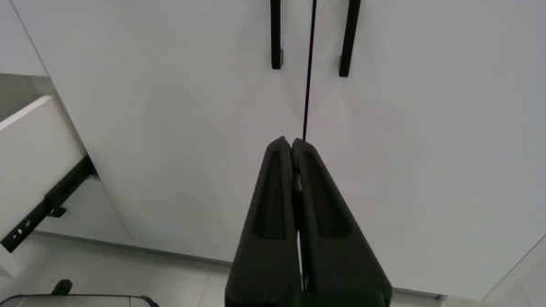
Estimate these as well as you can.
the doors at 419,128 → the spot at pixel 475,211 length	0.194m
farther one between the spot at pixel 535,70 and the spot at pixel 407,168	the spot at pixel 407,168
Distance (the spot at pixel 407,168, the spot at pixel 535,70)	0.184m
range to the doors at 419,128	0.400m
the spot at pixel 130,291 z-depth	0.713m
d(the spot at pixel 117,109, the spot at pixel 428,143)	0.461m
